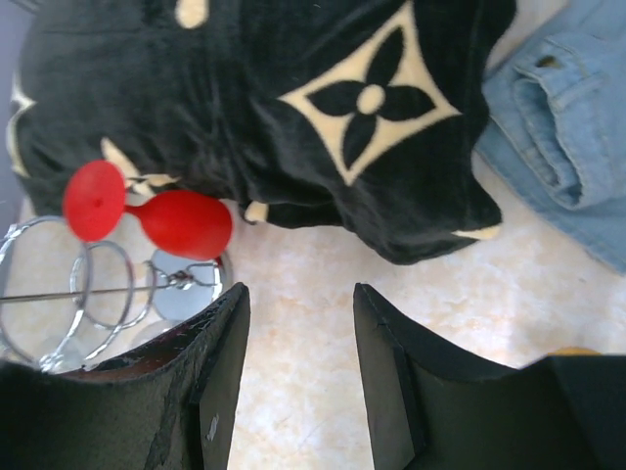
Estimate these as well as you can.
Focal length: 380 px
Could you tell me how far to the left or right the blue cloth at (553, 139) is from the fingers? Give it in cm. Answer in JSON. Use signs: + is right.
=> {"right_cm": 25.4}
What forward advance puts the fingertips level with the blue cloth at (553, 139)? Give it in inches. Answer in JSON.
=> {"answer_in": 9.9}
